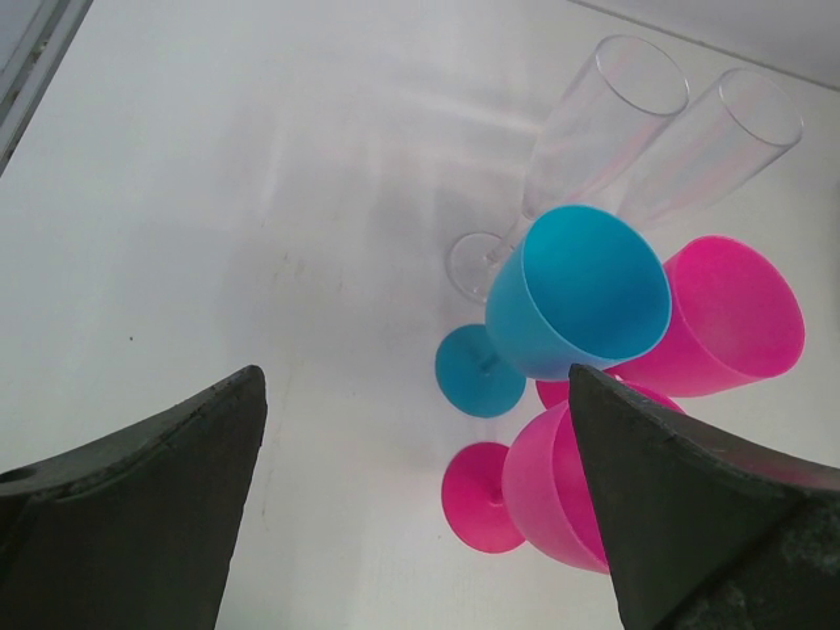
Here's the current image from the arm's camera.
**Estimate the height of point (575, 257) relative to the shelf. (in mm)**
Its height is 134 mm.

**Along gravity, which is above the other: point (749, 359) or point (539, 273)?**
Point (749, 359) is higher.

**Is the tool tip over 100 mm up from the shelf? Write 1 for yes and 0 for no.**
1.

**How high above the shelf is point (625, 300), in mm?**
Its height is 142 mm.

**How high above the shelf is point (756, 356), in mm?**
It's 146 mm up.

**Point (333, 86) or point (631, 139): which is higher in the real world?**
Point (631, 139) is higher.

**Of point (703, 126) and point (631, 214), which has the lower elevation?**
Point (631, 214) is lower.

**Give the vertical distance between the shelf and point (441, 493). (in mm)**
It's 0 mm up.

